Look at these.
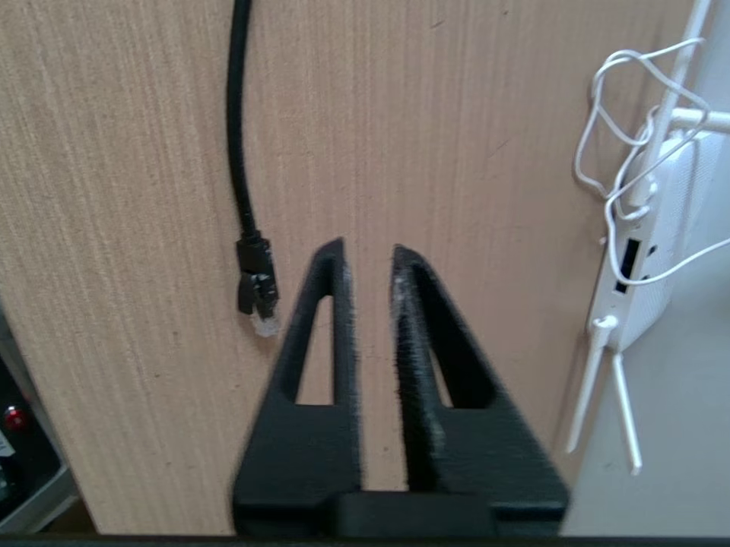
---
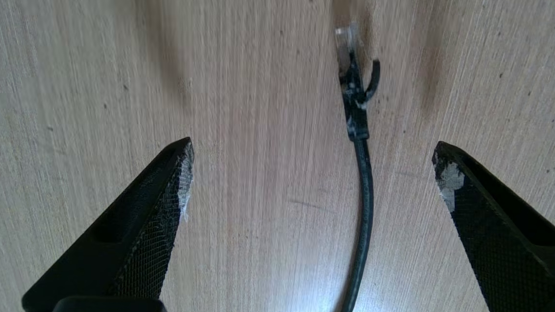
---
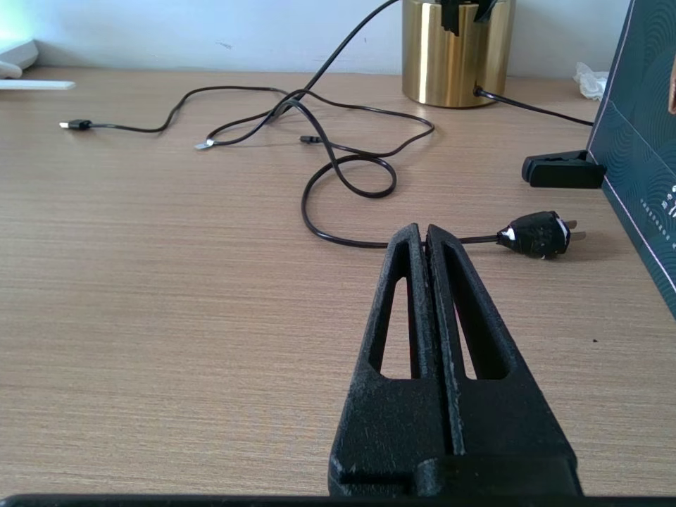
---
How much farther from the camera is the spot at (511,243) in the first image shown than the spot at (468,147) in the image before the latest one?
19.3 cm
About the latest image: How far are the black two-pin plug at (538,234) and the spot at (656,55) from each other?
14.0 cm
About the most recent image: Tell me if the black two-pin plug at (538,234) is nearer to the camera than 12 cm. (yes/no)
no
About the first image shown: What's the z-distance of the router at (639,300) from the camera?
46.1 cm
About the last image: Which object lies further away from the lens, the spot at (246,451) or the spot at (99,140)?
the spot at (99,140)
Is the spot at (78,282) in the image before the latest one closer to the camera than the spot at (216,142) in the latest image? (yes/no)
yes
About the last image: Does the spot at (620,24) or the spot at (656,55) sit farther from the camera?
the spot at (620,24)
